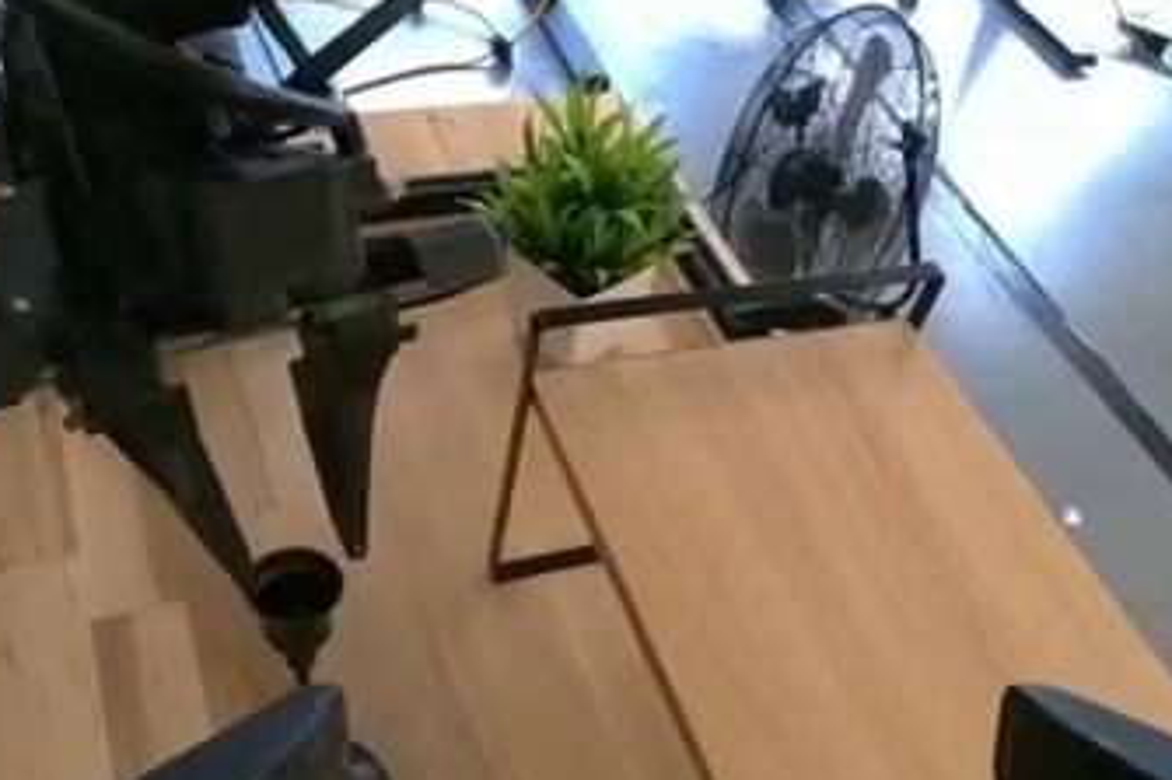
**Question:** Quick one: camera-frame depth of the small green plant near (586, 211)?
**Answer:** About 61.3 cm from the camera.

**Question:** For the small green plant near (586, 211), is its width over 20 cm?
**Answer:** no

